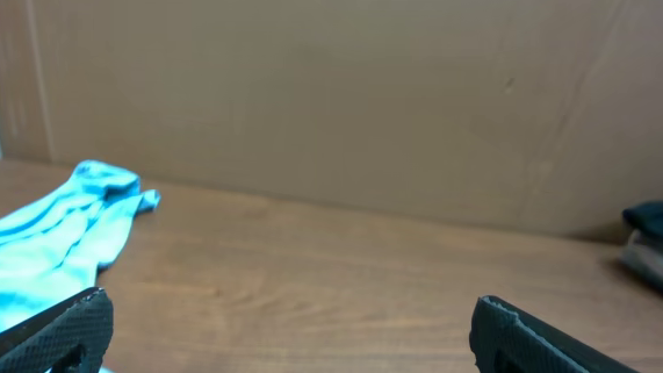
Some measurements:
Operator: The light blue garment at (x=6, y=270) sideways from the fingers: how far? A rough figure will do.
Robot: Left 0.29 meters.
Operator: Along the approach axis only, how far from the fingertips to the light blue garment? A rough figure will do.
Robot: 0.22 meters.
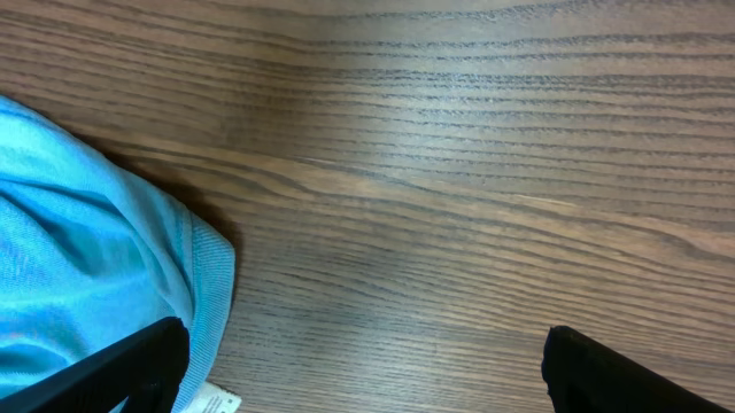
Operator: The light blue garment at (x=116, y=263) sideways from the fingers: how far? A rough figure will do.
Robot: Left 0.11 meters.
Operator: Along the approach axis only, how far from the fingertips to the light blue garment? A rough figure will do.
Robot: 0.07 meters.
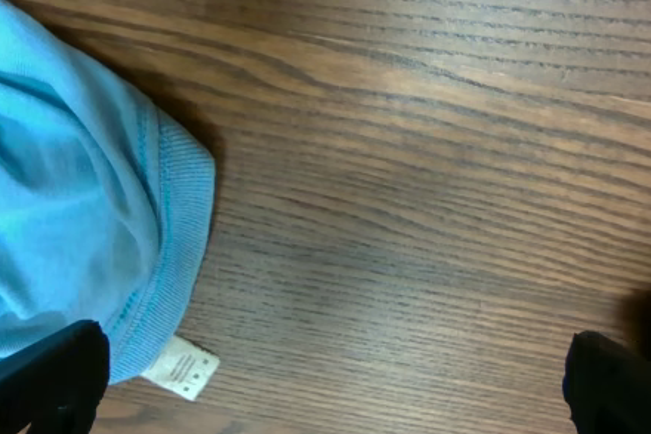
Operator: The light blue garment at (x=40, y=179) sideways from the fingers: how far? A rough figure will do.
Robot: Left 0.10 meters.
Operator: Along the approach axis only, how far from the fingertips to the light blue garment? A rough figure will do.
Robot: 0.07 meters.
